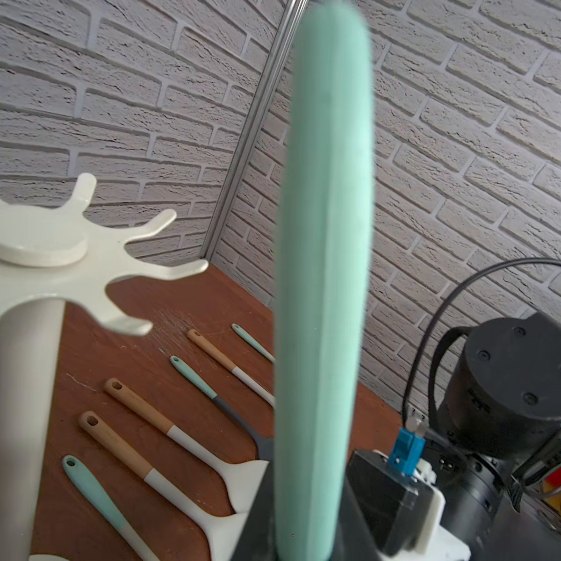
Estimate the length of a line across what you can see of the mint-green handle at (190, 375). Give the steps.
Real size ≈ 11.2 cm
Opposite edges: (170, 356), (215, 397)
Size in pixels = √((215 − 170)² + (397 − 356)²) = 61 px
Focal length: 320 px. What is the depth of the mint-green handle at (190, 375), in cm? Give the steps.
Depth = focal length × real size / size in pixels = 320 × 11.2 / 61 = 58.8 cm
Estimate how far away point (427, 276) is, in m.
0.745
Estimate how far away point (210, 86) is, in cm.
65.1
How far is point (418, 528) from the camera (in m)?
0.180
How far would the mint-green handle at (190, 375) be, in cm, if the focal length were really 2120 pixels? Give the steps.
Depth = focal length × real size / size in pixels = 2120 × 11.2 / 61 = 389.2 cm
